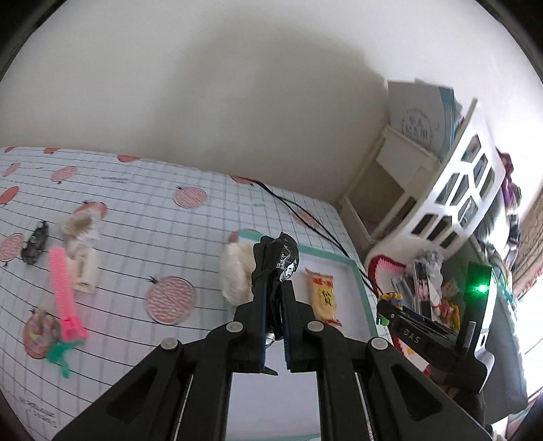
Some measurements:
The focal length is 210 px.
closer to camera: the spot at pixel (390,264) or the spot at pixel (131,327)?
In the depth comparison of the spot at pixel (390,264) and the spot at pixel (131,327), the closer one is the spot at pixel (131,327).
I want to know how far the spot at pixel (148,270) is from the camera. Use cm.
The estimated depth of the spot at pixel (148,270) from the camera is 24.3 centimeters.
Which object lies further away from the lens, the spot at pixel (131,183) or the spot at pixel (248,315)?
Measured from the camera, the farther of the spot at pixel (131,183) and the spot at pixel (248,315) is the spot at pixel (131,183).
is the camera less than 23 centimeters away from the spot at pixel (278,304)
yes
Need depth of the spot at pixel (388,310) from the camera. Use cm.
The spot at pixel (388,310) sits 20.9 centimeters from the camera.
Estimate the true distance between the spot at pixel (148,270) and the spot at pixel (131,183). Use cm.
The distance separating the spot at pixel (148,270) and the spot at pixel (131,183) is roughly 20.9 centimeters.
